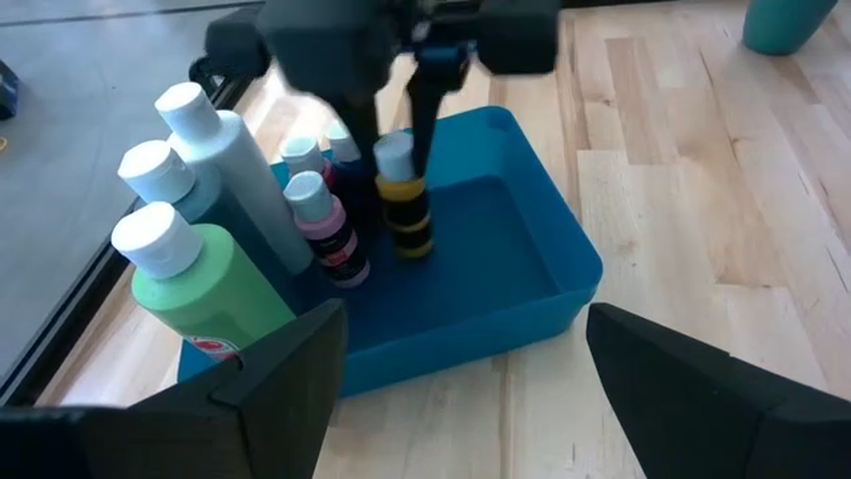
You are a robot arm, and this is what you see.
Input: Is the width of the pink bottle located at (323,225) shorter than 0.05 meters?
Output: Yep.
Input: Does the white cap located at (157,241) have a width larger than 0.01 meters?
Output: Yep.
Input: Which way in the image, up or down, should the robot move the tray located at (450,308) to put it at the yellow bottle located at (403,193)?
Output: Up.
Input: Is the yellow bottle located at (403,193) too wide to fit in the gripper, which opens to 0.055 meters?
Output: Nope.
